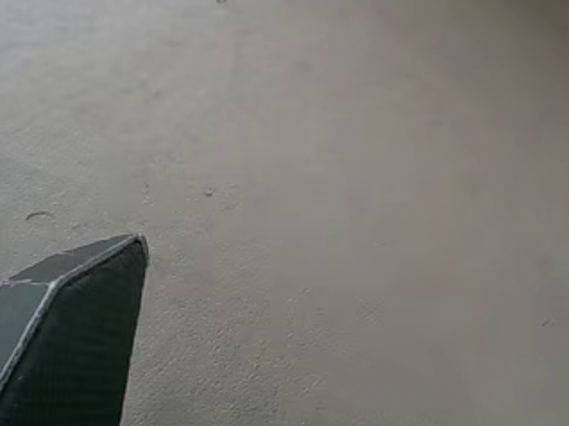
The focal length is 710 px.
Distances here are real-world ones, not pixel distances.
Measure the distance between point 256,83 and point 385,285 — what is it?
0.158 ft

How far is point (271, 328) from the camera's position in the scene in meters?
0.113

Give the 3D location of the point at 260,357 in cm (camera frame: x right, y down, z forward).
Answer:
(-0.4, 2.2, 11.0)

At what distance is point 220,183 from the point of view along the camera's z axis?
0.414 ft

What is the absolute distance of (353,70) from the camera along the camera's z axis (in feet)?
0.474

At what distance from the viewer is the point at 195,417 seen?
102mm

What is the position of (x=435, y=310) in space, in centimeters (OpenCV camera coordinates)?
(2.6, 1.6, 11.8)

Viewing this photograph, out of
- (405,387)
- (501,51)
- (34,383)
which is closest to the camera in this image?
(34,383)

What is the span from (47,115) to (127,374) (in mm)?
53

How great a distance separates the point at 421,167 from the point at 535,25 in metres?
0.052

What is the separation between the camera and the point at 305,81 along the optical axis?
141 mm

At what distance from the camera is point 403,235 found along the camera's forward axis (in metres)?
0.125

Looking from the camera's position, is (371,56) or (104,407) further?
(371,56)

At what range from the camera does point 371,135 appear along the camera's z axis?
0.136 metres

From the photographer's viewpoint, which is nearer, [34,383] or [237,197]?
[34,383]

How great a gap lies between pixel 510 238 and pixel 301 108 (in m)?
0.047

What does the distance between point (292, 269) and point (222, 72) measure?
0.044m

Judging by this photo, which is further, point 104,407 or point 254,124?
point 254,124

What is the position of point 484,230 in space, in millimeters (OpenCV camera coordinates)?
(36, 3, 127)

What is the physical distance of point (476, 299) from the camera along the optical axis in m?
0.119

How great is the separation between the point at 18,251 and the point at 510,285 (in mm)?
82

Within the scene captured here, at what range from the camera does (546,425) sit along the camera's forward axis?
0.107 meters

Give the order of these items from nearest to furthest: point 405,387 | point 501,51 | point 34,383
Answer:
1. point 34,383
2. point 405,387
3. point 501,51
